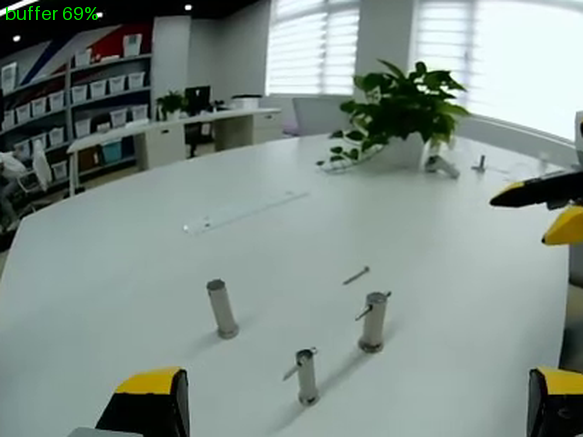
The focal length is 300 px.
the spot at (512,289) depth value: 34.0 cm
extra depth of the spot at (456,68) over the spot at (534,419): 202.9 cm
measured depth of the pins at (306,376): 21.0 cm
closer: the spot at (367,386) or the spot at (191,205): The spot at (367,386)
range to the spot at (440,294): 34.8 cm
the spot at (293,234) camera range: 51.6 cm
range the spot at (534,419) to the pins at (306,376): 17.6 cm
